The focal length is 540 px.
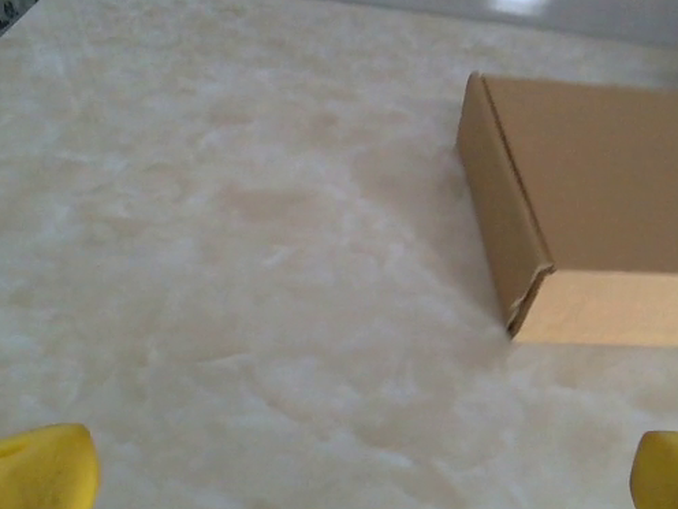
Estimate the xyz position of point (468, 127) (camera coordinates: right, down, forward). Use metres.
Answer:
(0.079, -0.077, 0.327)

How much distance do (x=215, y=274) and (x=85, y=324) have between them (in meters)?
0.062

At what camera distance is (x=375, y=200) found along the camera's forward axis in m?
0.314

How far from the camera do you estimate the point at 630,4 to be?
494mm

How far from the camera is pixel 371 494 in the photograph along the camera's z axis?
20.4 centimetres

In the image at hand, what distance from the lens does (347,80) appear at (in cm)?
39.8

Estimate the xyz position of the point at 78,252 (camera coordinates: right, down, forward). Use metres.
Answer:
(-0.129, -0.001, 0.271)

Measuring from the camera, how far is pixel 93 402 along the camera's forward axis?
0.220 m

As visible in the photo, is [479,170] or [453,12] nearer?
[479,170]

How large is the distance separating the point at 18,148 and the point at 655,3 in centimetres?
54.3

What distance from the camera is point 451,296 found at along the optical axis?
10.65 inches

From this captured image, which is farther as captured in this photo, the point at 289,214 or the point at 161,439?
the point at 289,214

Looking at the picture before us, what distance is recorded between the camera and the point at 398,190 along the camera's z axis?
32.0cm

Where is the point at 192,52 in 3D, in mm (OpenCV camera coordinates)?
(-110, -151, 407)

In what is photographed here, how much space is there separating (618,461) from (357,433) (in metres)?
0.111

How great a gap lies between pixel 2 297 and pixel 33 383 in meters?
0.052

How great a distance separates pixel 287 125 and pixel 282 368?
0.180m

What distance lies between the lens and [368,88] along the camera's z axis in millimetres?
393

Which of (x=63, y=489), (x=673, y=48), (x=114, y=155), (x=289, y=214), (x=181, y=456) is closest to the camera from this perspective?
(x=63, y=489)

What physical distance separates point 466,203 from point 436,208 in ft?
0.065

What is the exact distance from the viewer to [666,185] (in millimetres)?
262

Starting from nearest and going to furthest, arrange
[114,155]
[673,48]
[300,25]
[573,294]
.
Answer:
[573,294]
[114,155]
[300,25]
[673,48]

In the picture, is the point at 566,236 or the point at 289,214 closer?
the point at 566,236
